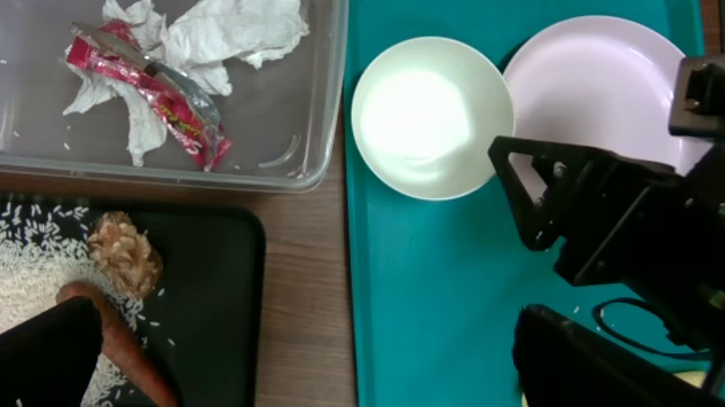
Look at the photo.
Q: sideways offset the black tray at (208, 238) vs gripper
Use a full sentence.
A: In the left-right direction, the black tray is displaced from the claw by 80mm left.
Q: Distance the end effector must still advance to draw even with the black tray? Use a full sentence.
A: Ignoring sideways offset, the black tray is ahead of the fingertips along the tool axis by 214mm.
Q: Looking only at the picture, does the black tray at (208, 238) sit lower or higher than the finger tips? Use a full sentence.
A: The black tray at (208, 238) is higher in the picture.
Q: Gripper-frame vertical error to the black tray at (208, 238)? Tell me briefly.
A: It's 131mm down.
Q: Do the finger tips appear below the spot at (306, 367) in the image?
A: No.
